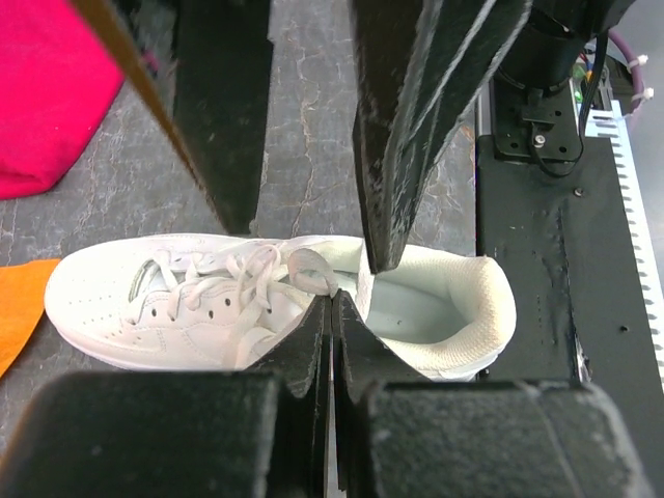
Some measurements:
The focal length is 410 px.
The distance between the camera and the surface at (140, 120) comes out to fifteen inches.
Of the surface at (524, 374) and the surface at (154, 123), the camera is farther from the surface at (154, 123).
By my estimate, the surface at (371, 141) is three inches from the camera.
